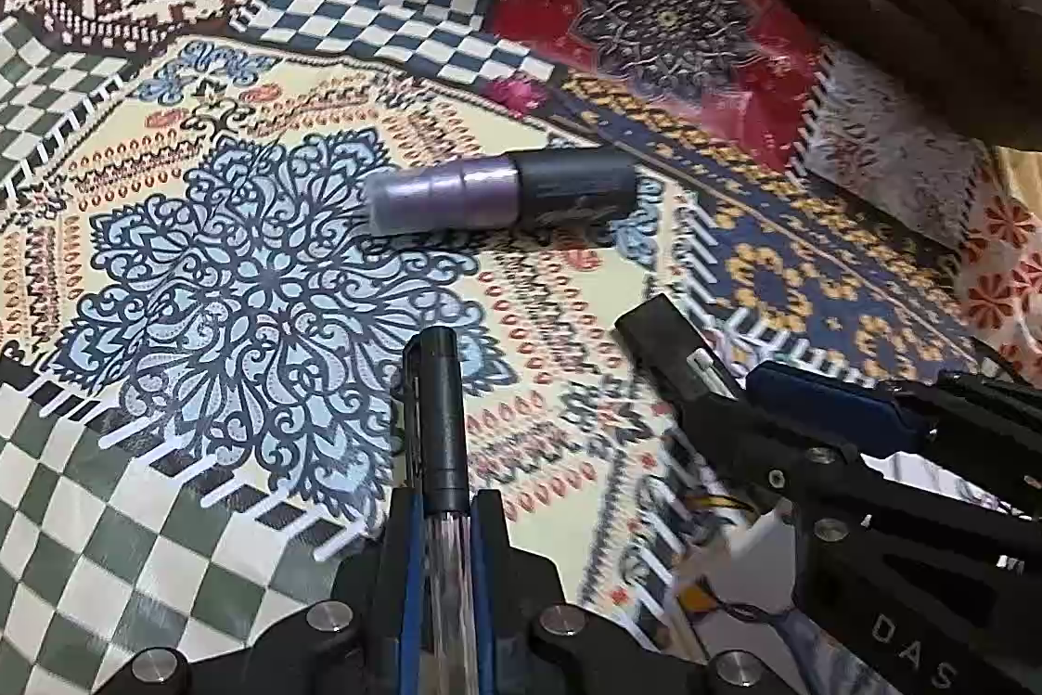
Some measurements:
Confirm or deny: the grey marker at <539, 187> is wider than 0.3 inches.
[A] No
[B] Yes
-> B
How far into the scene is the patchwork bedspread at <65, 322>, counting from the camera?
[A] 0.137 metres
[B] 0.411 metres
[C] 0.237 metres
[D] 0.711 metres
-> A
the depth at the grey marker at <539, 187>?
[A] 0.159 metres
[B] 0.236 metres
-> A
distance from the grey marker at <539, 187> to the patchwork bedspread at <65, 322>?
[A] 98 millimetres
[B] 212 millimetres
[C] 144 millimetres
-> C
